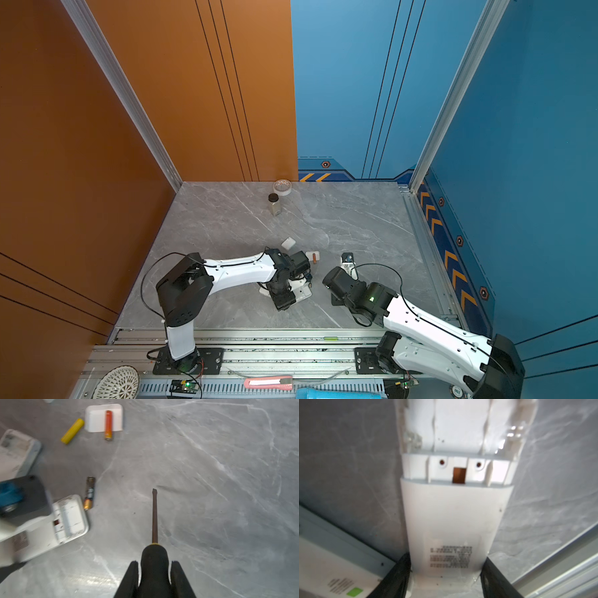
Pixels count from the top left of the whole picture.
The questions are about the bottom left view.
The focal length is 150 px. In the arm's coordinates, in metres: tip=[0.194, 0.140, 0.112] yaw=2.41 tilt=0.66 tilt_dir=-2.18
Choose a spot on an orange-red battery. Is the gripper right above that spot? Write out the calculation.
Orange-red battery: at (108, 425)
Spot straight below the gripper: (152, 568)
Offset right in the picture ≈ -0.075 m
Offset up in the picture ≈ 0.155 m
Picture right, in the arm's axes = (cos(yaw), sin(yaw)) = (cos(2.41), sin(2.41)) = (-0.744, 0.668)
Picture up, in the arm's axes = (-sin(yaw), cos(yaw)) = (-0.668, -0.744)
Move = offset right · picture right + offset up · picture up = -0.075 · (-0.744, 0.668) + 0.155 · (-0.668, -0.744) = (-0.048, -0.165) m
Target = tip + move = (0.194, 0.140) + (-0.048, -0.165) = (0.146, -0.025) m
Distance to move = √((-0.048)² + (-0.165)²) = 0.172 m
Lined up (within 0.02 m)? 0.172 ≥ 0.02, so no
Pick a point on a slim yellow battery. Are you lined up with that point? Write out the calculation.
Slim yellow battery: at (73, 431)
Spot straight below the gripper: (152, 568)
Offset right in the picture ≈ -0.130 m
Offset up in the picture ≈ 0.149 m
Picture right, in the arm's axes = (cos(yaw), sin(yaw)) = (cos(2.41), sin(2.41)) = (-0.744, 0.668)
Picture up, in the arm's axes = (-sin(yaw), cos(yaw)) = (-0.668, -0.744)
Move = offset right · picture right + offset up · picture up = -0.130 · (-0.744, 0.668) + 0.149 · (-0.668, -0.744) = (-0.003, -0.198) m
Target = tip + move = (0.194, 0.140) + (-0.003, -0.198) = (0.191, -0.058) m
Distance to move = √((-0.003)² + (-0.198)²) = 0.198 m
Lined up (within 0.02 m)? 0.198 ≥ 0.02, so no
